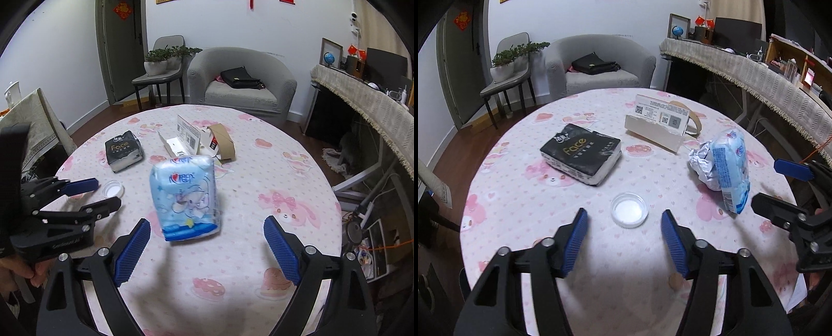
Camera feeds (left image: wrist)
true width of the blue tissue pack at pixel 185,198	5.7 centimetres
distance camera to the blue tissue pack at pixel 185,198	13.4 centimetres
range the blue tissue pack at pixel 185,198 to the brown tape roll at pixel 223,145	11.0 centimetres
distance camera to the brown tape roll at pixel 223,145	21.6 centimetres
